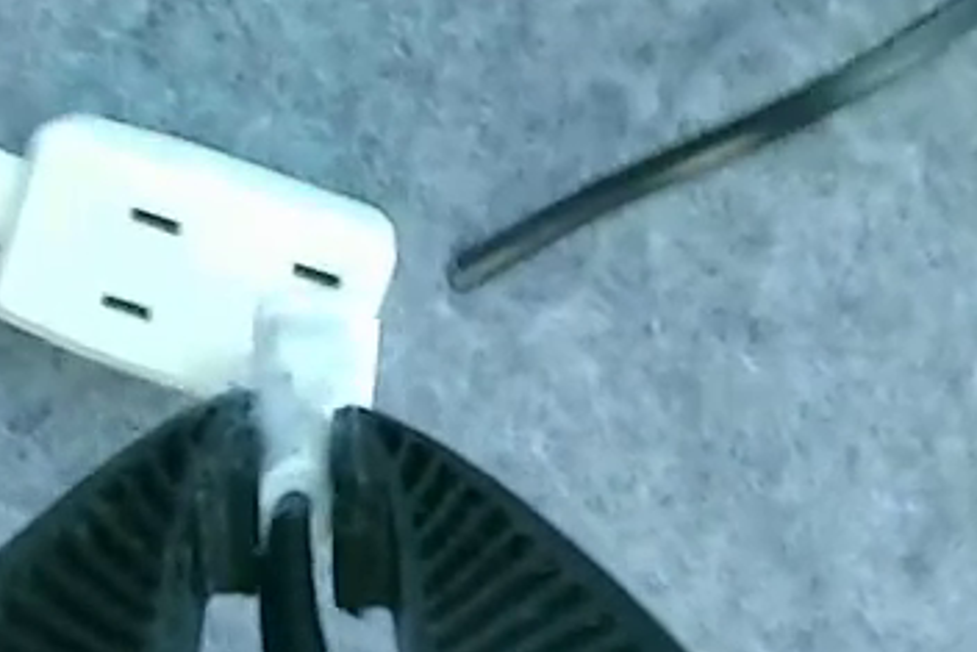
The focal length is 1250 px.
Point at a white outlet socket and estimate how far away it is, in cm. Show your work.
Position in the image: (167, 256)
Edge pixels: (138, 374), (218, 149)
Span in the image = √((218 - 138)² + (374 - 149)²) = 239 px
Actual span ≈ 2.9 cm
Distance = focal length · actual span / span in the image = 1250 · 2.9 / 239 = 15.2 cm
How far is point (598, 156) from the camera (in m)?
0.169
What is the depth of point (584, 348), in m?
0.174
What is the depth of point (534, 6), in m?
0.165
